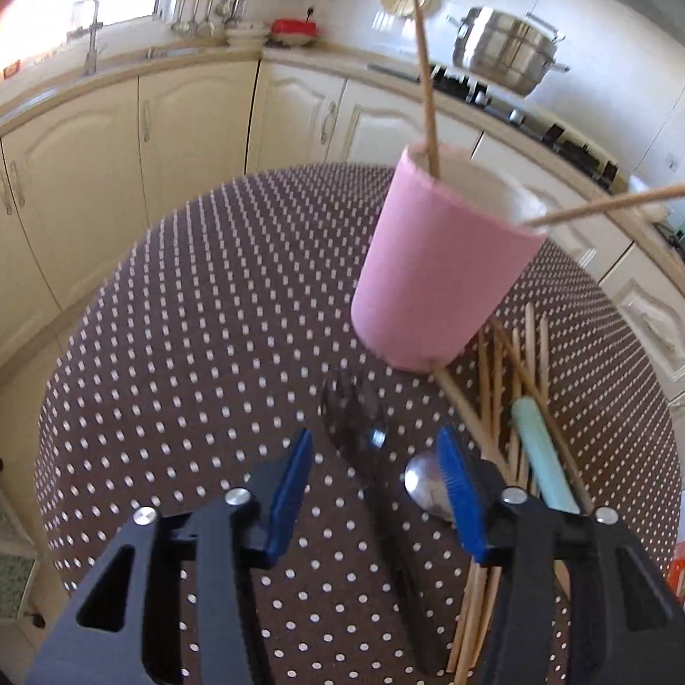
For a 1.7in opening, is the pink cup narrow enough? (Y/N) N
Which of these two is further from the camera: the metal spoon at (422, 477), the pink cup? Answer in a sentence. Comparing the pink cup and the metal spoon at (422, 477), the more distant object is the metal spoon.
